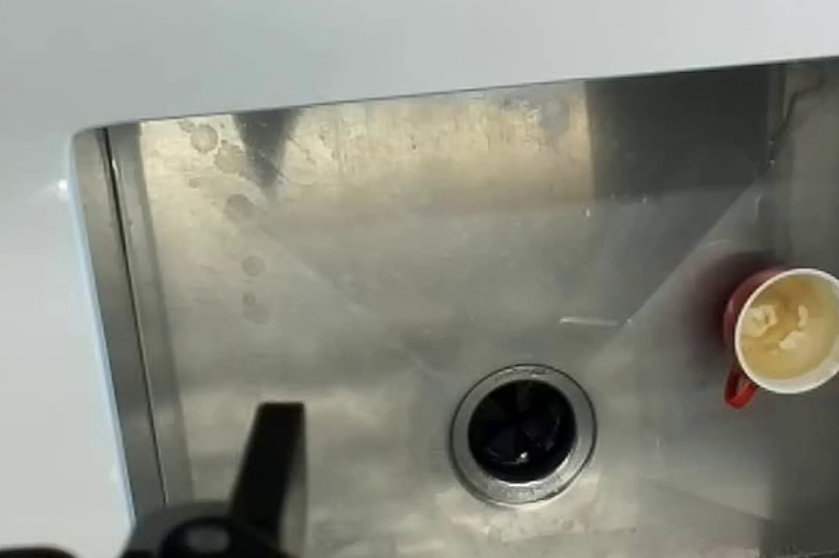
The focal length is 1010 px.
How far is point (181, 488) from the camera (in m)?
0.711
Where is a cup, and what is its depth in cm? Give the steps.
Position in the image: (792, 332)
Edges: (790, 268), (793, 394)
Size in the image = √((793 − 790)² + (394 − 268)²) = 126 px
Physical size ≈ 8.7 cm
Distance from the camera = focal length × physical size ÷ size in the image = 1010 × 8.7 ÷ 126 = 69.7 cm
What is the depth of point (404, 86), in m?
0.556
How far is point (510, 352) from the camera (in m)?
0.706
